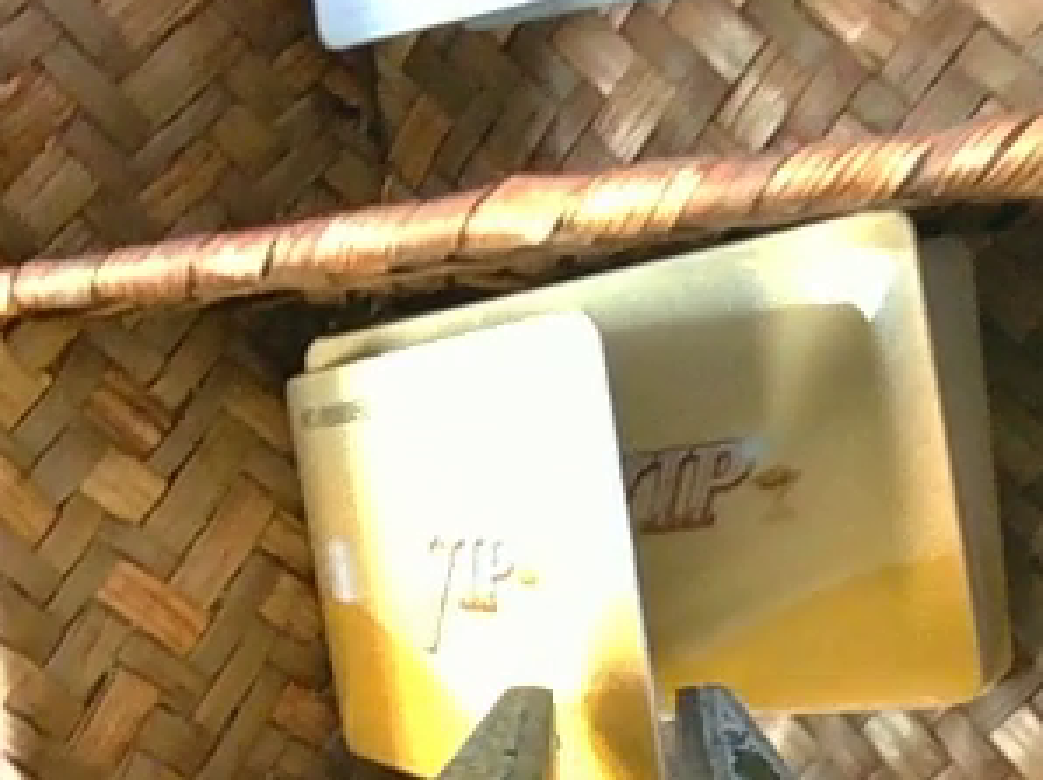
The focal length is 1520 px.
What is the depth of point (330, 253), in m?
0.14
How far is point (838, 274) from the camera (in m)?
0.17
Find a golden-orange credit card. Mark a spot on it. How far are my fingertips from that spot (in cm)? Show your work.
Where the fingertips would meet: at (617, 715), depth ≈ 14.9 cm
Golden-orange credit card: at (796, 369), depth ≈ 16.9 cm
Forward = object depth − fingertip depth = 16.9 − 14.9 = 2.0 cm
Right of the fingertips ≈ 2.0 cm
Down from the fingertips ≈ -3.6 cm
Distance = √(forward² + right² + down²) = √(2.0² + 2.0² + (-3.6)²) = 4.6 cm
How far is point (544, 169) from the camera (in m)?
0.21
